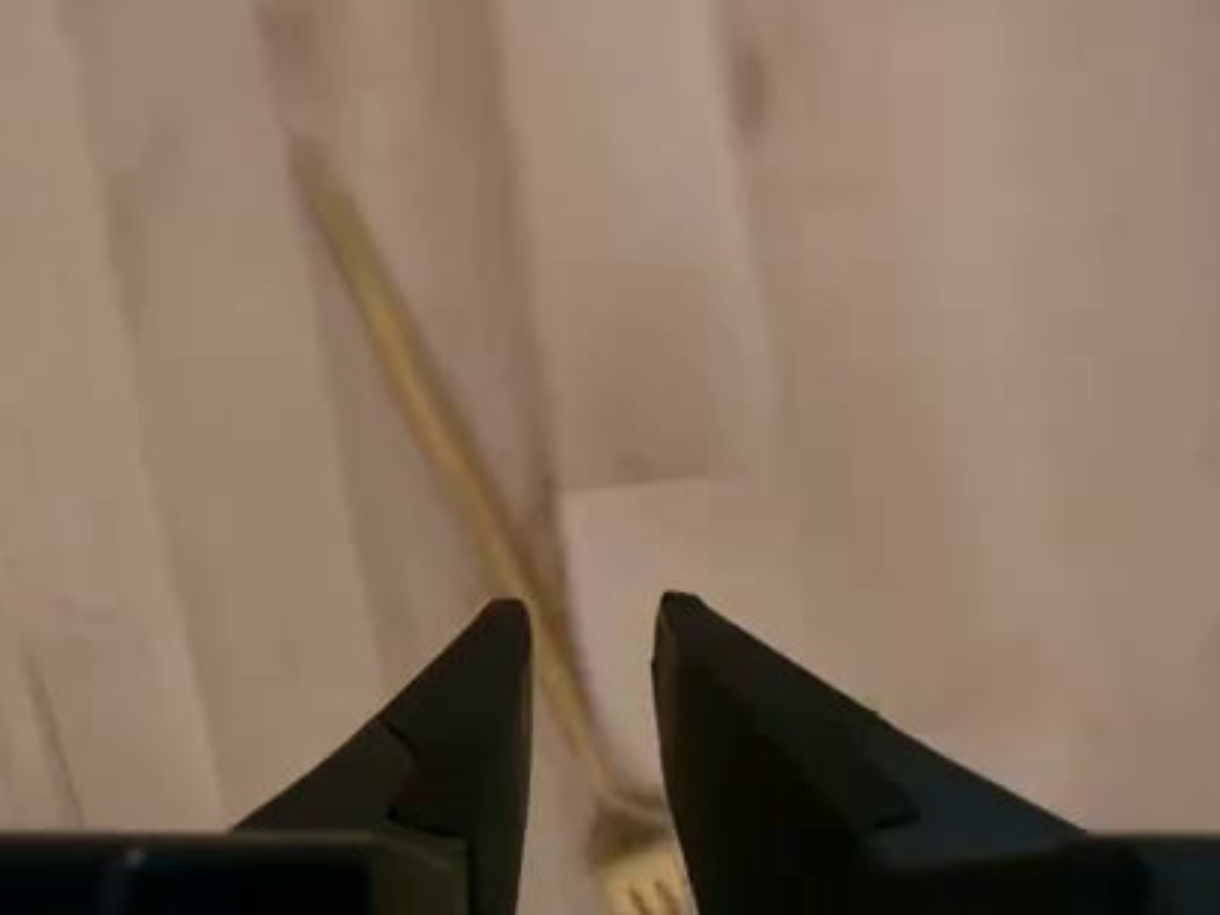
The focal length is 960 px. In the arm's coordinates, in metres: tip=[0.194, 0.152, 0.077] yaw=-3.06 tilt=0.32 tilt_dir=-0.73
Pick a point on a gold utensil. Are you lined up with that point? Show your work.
Gold utensil: at (632, 836)
Going straight down, the gripper lands at: (662, 505)
Offset right in the picture: about -0.004 m
Offset up in the picture: about -0.072 m
Picture right, in the arm's axes = (cos(yaw), sin(yaw)) = (cos(-3.06), sin(-3.06)) = (-0.997, -0.082)
Picture up, in the arm's axes = (-sin(yaw), cos(yaw)) = (0.082, -0.997)
Move = offset right * picture right + offset up * picture up = -0.004 * (-0.997, -0.082) + (-0.072) * (0.082, -0.997) = (-0.002, 0.072) m
New position = tip + move = (0.194, 0.152) + (-0.002, 0.072) = (0.192, 0.224) m
Distance to move = sqrt((-0.002)^2 + 0.072^2) = 0.072 m
Lined up (within 0.02 m)? 0.072 >= 0.02, so no
